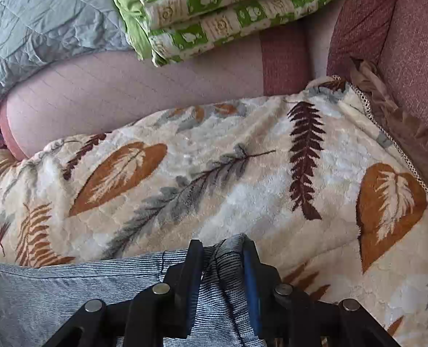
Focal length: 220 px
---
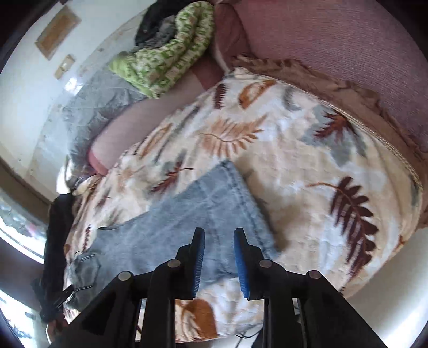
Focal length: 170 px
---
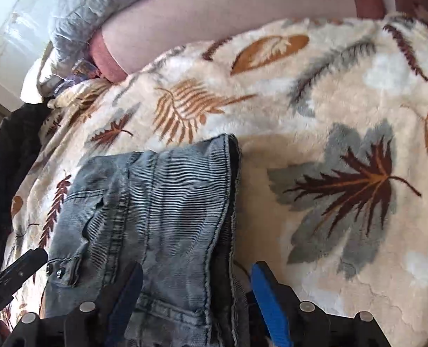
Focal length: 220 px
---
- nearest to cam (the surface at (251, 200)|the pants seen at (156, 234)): pants seen at (156, 234)
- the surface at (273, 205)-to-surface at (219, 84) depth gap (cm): 11.3
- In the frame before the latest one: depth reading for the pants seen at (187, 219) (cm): 24.6
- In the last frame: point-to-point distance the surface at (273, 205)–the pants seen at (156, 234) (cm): 9.6
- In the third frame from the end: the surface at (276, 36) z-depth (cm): 33.4
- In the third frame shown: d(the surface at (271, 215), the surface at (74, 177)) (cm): 34.2
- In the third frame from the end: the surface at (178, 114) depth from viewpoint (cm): 38.3
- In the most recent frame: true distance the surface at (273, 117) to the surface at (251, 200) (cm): 9.2
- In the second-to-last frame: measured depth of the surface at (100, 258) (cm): 32.3
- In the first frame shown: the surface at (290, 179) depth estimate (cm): 25.0
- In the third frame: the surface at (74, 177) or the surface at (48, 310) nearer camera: surface at (48, 310)
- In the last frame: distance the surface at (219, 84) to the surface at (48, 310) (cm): 34.6
